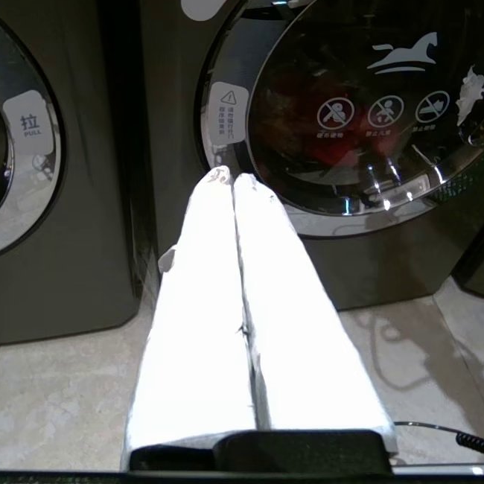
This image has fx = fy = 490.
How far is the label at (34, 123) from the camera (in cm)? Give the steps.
Actual span: about 5.5 cm
Edges: (11, 131), (49, 119)
Apparent span = sqrt((49 - 11)^2 + (131 - 119)^2) = 40 px
Distance = focal length * actual span / apparent span = 490 * 5.5 / 40 = 67.4 cm
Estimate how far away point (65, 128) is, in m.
0.686
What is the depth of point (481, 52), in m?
0.666
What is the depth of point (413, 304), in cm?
113.9
